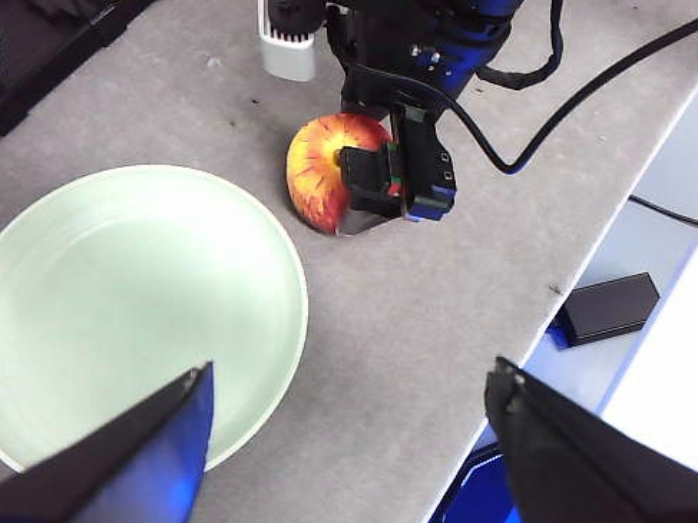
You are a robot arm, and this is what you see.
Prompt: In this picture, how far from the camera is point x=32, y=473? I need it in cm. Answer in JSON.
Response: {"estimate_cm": 8.8}

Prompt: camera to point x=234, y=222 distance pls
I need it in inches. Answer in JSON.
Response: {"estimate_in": 16.6}

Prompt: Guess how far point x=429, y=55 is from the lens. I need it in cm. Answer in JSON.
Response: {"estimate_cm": 31.5}

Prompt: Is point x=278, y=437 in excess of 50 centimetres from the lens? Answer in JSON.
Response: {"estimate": false}

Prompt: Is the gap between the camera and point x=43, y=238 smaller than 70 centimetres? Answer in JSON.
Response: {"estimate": true}

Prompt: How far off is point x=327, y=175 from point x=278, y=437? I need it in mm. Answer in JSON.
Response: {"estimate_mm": 157}

